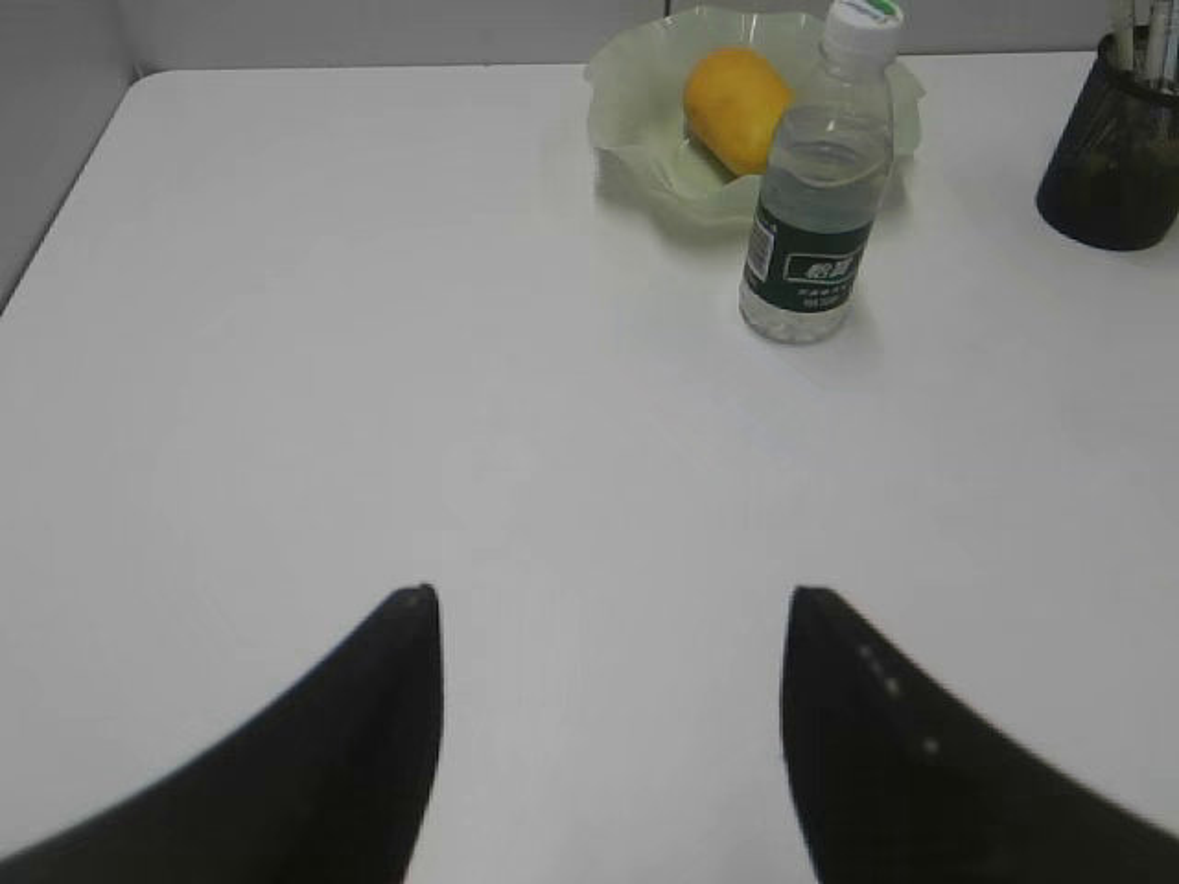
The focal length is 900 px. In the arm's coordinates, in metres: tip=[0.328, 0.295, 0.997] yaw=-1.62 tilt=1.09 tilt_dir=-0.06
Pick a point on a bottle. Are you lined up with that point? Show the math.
Bottle: pixel (829, 166)
Where the gripper would land if it went straight down: below the picture
Gap right in the picture: about 0.105 m
Gap up in the picture: about 0.301 m
Picture right, in the arm's axes = (cos(yaw), sin(yaw)) = (cos(-1.62), sin(-1.62)) = (-0.049, -0.999)
Picture up, in the arm's axes = (-sin(yaw), cos(yaw)) = (0.999, -0.049)
Move = gap right * picture right + gap up * picture up = 0.105 * (-0.049, -0.999) + 0.301 * (0.999, -0.049) = (0.296, -0.120) m
Target = tip + move = (0.328, 0.295) + (0.296, -0.120) = (0.624, 0.175) m
Length of the move = sqrt(0.296^2 + (-0.120)^2) = 0.319 m
Lined up (within 0.02 m)? 0.319 >= 0.02, so no
